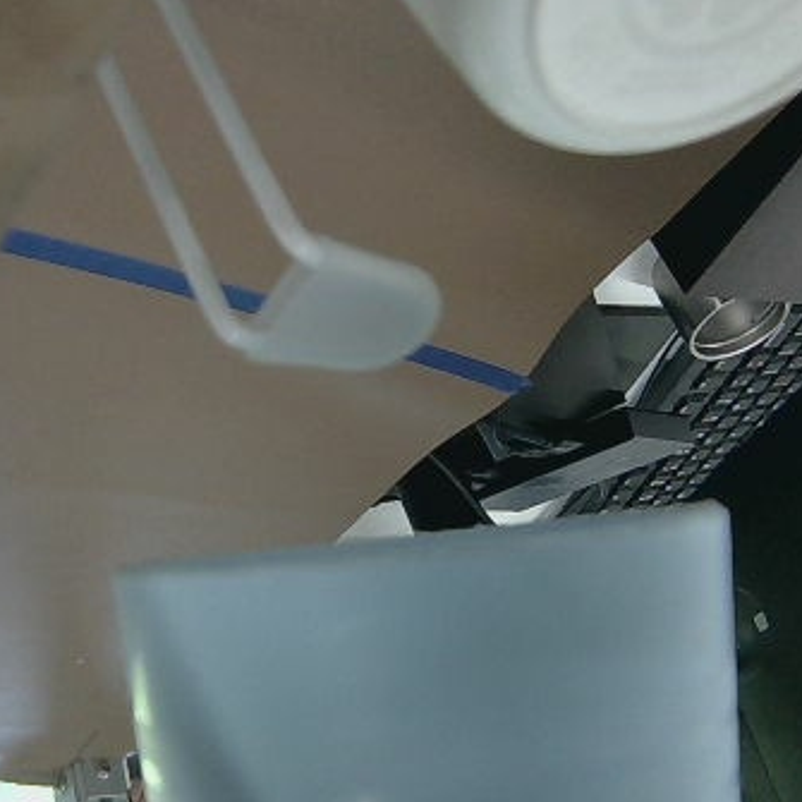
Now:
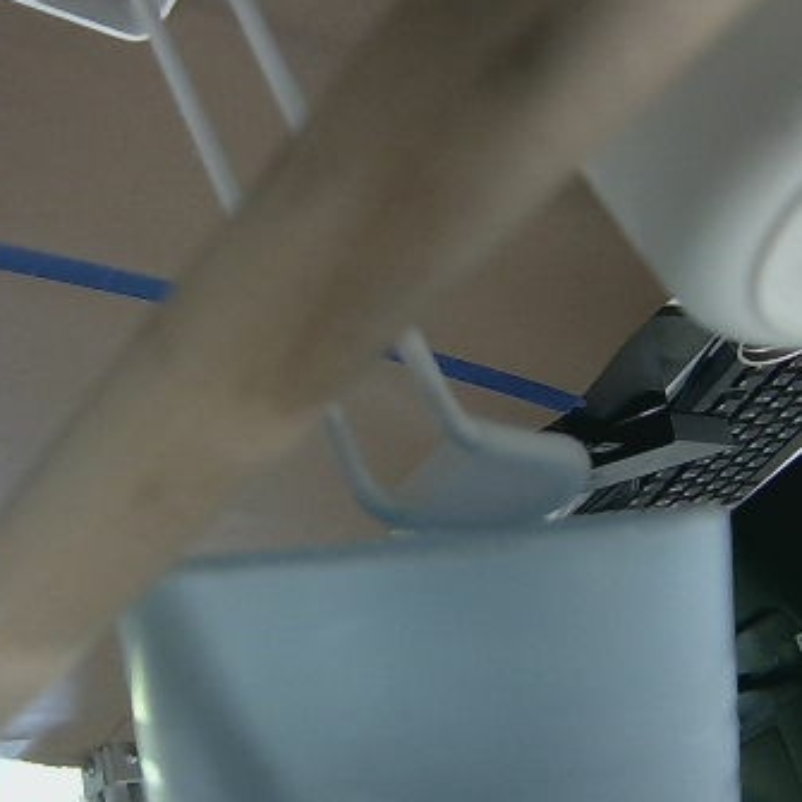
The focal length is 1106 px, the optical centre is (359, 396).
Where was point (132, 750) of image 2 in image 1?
[104, 764]
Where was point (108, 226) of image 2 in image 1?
[43, 192]
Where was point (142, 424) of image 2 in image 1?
out of view
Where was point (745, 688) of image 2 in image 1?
hidden
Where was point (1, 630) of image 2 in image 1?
out of view
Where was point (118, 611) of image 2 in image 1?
out of view
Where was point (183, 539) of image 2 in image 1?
out of view
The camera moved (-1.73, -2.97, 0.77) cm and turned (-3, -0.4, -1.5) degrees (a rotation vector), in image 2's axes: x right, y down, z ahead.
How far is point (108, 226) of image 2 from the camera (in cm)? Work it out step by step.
Same point in image 1: (43, 192)
Lens distortion: small
With the camera's turn undone = (43, 192) rotated by (3, 0.4, 1.5) degrees = (54, 124)
Disparity in y = 124 - 226 = -102 px
Pixels from centre = 124 - 396 = -272 px
Depth = (focal length × move down - pixels from centre × move ahead) / disparity = (1106 × (-2.97) - (-272) × 0.77) / (-102) = (-3284.82 - (-209.44)) / (-102) = -3075.38 / (-102) = 30.2 cm
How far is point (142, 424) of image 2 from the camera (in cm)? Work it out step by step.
Same point in image 1: out of view, so can't triangulate
Depth ≈ 7.3 cm
